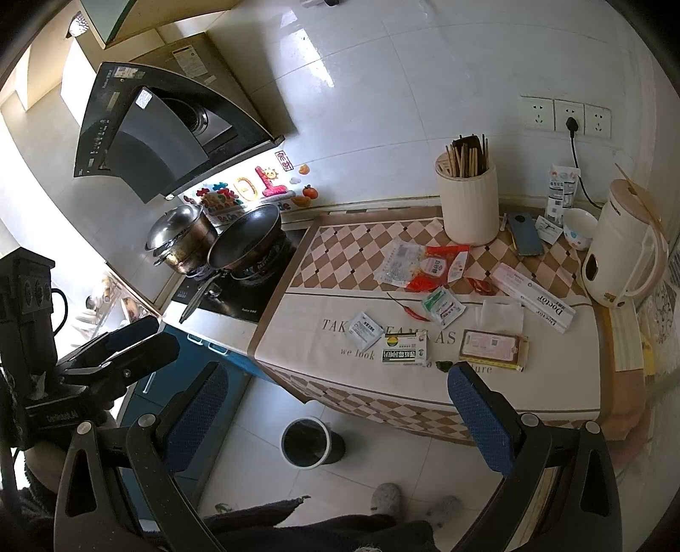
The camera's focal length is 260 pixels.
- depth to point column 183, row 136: 53.1 cm.
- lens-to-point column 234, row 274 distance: 83.5 cm.
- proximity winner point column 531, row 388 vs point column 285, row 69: Point column 531, row 388.
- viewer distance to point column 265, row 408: 140.5 cm.
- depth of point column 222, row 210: 112.8 cm.
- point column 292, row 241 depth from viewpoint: 92.9 cm.
